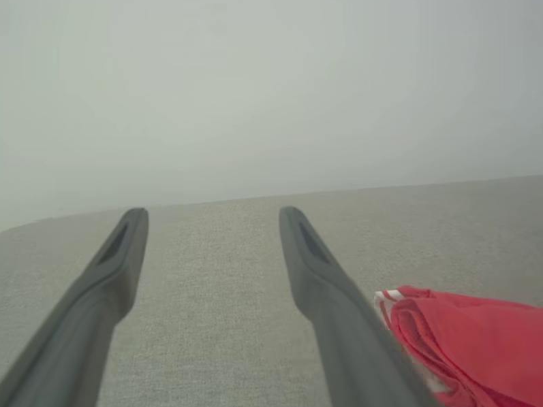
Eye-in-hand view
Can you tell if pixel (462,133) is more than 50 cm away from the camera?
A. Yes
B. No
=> A
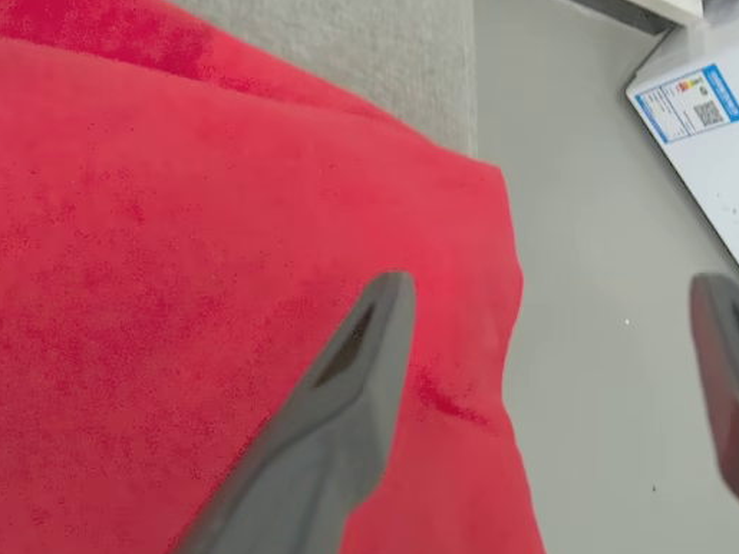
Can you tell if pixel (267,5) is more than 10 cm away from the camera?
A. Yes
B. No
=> A
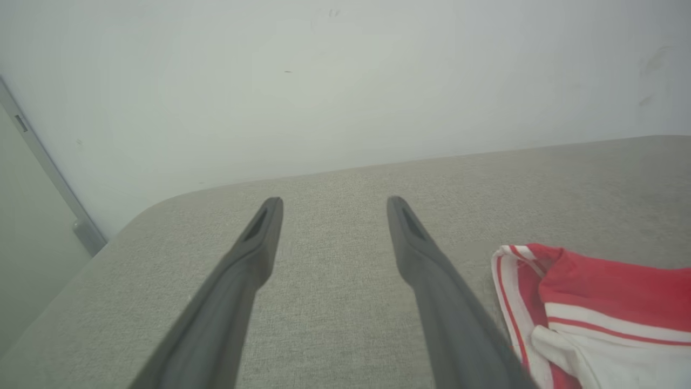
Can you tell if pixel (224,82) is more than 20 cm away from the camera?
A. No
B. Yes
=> B
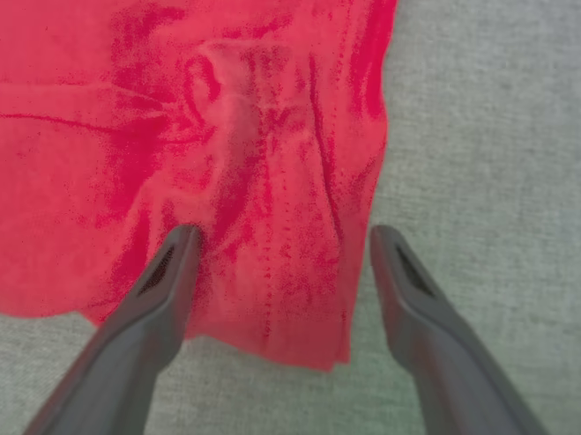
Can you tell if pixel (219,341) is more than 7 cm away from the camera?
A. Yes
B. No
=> A
